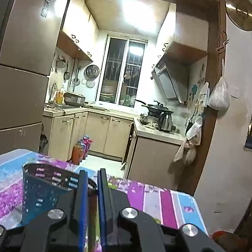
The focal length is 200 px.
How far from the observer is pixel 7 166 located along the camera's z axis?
0.589m

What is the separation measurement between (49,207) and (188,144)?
1.403 metres

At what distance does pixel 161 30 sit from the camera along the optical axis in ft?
8.604

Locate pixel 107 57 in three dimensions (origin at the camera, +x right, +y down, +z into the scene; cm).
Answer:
(-33.2, -132.8, 360.6)

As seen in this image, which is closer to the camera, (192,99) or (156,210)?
(156,210)

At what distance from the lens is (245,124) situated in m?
1.438

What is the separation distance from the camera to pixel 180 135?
83.06 inches

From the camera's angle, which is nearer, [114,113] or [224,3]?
[224,3]

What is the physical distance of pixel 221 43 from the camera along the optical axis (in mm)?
1360

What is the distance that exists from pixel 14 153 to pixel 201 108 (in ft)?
4.580

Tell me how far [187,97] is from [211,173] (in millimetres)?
1084

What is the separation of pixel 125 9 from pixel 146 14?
30.6 centimetres

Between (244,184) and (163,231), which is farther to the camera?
(244,184)

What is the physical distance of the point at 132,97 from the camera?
3.702m

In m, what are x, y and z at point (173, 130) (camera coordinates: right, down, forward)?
(0.623, 0.055, 2.472)

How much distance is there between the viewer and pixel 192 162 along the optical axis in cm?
158.1

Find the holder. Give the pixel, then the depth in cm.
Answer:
(41,192), 31.5 cm

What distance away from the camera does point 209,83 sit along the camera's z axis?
5.055 ft
